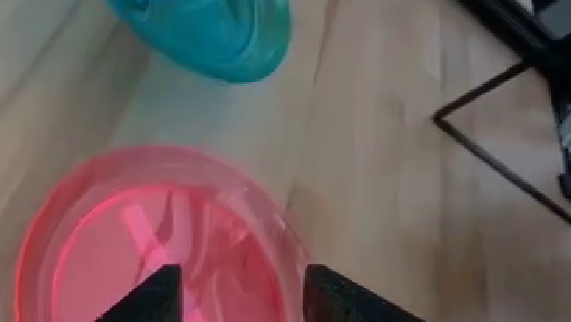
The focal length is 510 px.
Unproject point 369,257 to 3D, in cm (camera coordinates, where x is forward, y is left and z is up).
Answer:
(32.7, -5.2, -6.1)

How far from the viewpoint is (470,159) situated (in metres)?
0.469

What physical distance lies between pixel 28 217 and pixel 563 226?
0.499 meters

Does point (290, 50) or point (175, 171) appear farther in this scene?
point (290, 50)

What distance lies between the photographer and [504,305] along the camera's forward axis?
1.312 ft

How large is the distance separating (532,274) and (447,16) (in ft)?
0.934

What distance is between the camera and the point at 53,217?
204 millimetres

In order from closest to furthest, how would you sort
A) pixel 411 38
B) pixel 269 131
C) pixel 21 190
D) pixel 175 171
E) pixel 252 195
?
pixel 21 190, pixel 175 171, pixel 252 195, pixel 269 131, pixel 411 38

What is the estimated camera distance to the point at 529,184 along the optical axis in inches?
20.44

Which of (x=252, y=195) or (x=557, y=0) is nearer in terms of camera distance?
(x=252, y=195)

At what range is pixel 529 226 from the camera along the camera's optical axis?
0.482m

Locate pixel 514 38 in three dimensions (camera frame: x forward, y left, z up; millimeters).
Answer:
(650, -263, 142)

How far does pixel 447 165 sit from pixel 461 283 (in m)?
0.105

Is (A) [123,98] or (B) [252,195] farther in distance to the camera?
(B) [252,195]

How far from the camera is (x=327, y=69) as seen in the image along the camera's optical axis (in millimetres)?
393

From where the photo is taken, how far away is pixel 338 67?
0.404 metres

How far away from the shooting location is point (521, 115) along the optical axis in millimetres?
585

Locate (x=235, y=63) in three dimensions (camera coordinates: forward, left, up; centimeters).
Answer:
(26.3, 2.6, 5.0)

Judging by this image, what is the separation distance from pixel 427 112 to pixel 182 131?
0.254 meters

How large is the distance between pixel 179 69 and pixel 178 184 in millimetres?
78

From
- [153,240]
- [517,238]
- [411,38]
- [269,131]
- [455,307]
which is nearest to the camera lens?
[153,240]

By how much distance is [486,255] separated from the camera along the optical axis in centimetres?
41.5

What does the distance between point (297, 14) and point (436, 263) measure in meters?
0.211
